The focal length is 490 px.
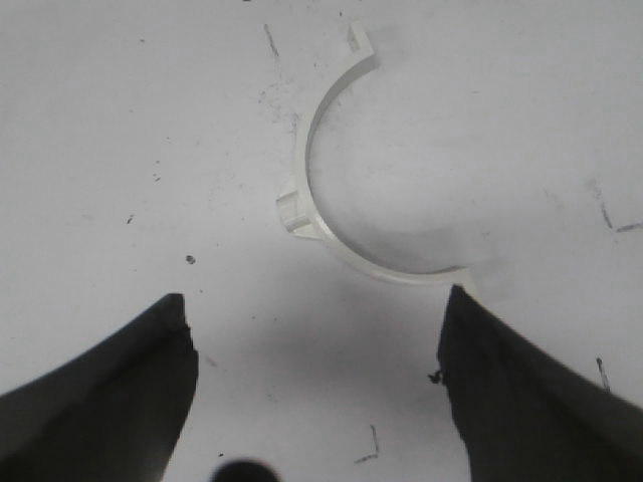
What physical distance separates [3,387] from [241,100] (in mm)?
188

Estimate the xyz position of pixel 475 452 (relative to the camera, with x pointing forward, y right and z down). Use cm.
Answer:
(10.1, 3.1, 4.8)

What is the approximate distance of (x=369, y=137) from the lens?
255mm

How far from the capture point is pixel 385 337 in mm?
243

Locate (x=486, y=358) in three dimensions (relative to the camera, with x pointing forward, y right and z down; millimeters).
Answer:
(96, 32, 27)

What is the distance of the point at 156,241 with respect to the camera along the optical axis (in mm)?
253

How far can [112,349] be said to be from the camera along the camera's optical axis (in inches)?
3.49

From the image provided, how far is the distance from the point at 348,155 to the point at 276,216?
48 mm

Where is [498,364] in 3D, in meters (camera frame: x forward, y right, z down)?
(0.092, 0.033, 0.027)

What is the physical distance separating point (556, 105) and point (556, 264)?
0.080 meters

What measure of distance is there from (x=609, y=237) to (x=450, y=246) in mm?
77

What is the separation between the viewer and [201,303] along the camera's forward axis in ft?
0.816

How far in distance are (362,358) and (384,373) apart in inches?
0.49

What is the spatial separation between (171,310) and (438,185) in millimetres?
173

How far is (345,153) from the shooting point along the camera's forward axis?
0.254m

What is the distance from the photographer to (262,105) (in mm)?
259

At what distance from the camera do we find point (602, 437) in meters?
0.064

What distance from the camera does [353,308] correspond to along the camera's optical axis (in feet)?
0.805

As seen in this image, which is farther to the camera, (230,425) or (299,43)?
(299,43)
